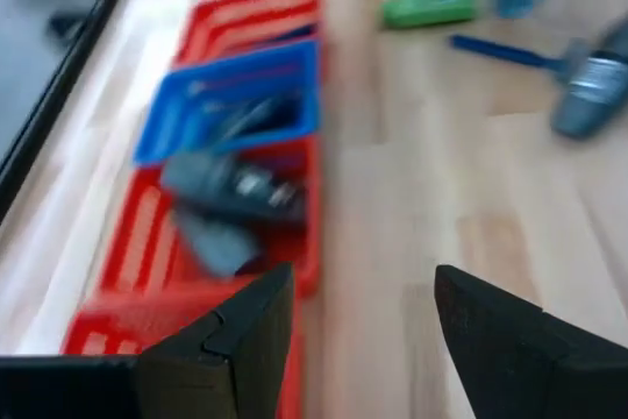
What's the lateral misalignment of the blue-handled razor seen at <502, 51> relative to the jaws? Best guess: 14.7 centimeters right.
